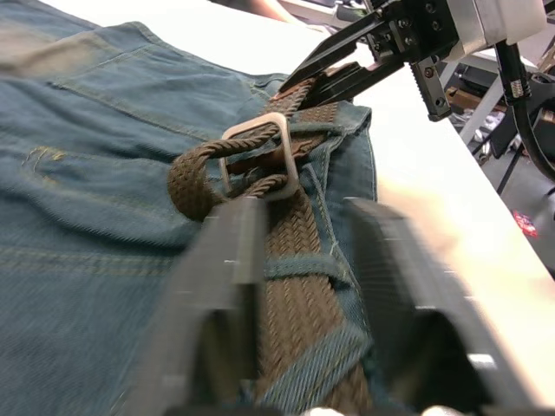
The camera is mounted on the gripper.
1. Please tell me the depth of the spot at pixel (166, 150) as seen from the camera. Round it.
About 10 inches
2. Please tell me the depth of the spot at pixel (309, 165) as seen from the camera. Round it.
About 8 inches
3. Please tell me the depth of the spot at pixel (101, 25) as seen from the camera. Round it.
About 18 inches
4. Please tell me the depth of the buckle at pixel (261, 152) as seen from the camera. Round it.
About 8 inches
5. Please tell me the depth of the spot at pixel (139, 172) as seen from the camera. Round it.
About 9 inches
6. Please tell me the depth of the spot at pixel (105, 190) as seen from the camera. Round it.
About 8 inches
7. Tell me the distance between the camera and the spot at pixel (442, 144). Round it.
About 17 inches
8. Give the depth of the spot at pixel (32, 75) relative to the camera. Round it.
About 12 inches
